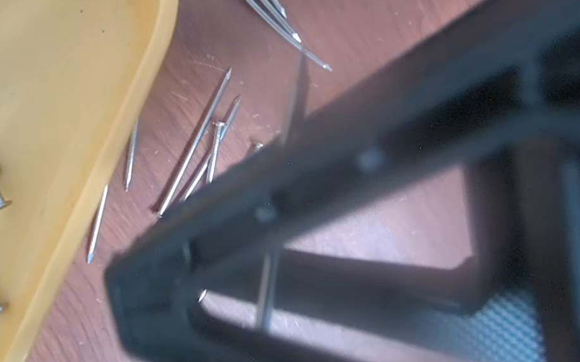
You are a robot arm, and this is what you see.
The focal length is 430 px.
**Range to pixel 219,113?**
0.204m.

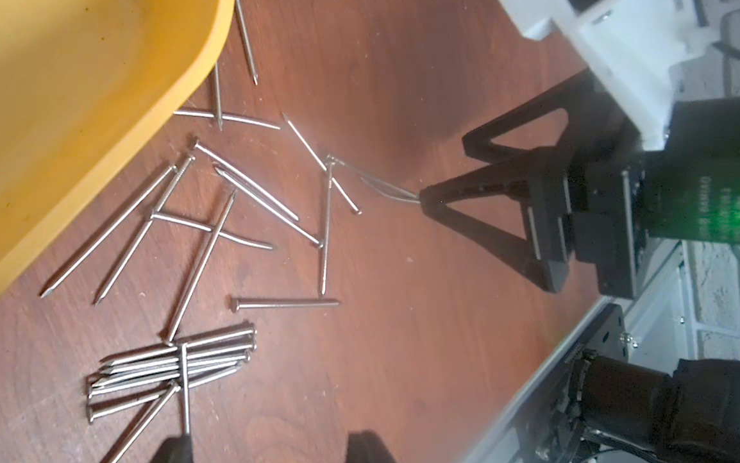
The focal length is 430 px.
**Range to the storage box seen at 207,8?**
0.130m.

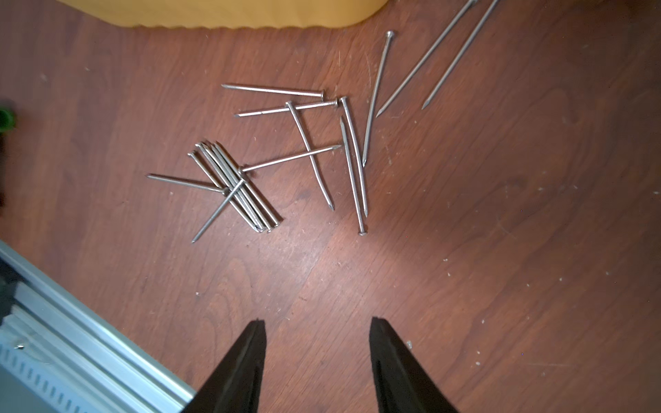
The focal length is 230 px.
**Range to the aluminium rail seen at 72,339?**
0.234m.

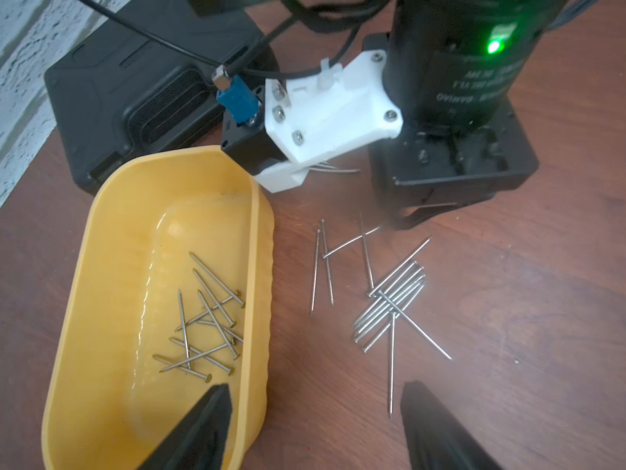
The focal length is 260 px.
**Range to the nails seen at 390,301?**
0.217m.

